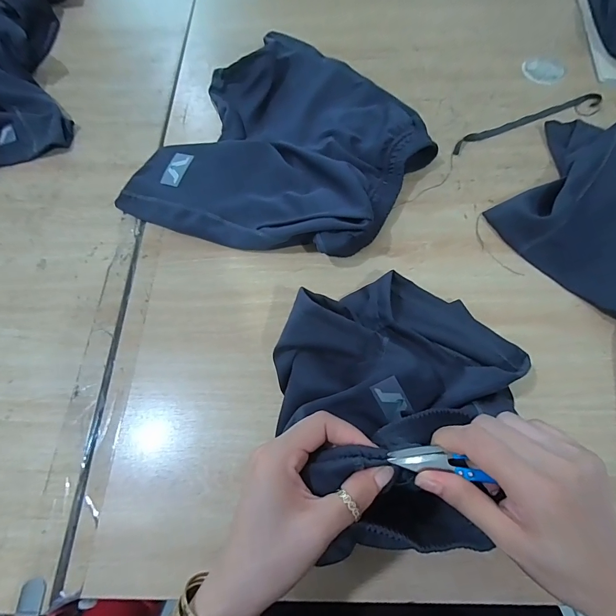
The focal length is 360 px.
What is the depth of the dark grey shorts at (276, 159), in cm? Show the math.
Endpoints: (346, 63), (212, 241)
Physical span ≈ 31.1 cm
Span in pixels = √((346 - 212)² + (241 - 63)²) = 223 px
Distance from the camera = focal length · physical span / span in pixels = 360 · 31.1 / 223 = 50.2 cm
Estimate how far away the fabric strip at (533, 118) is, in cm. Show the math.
Endpoints: (455, 145), (602, 100)
Physical span ≈ 22.6 cm
Span in pixels = √((602 - 455)² + (145 - 100)²) = 154 px
Distance from the camera = focal length · physical span / span in pixels = 360 · 22.6 / 154 = 52.8 cm
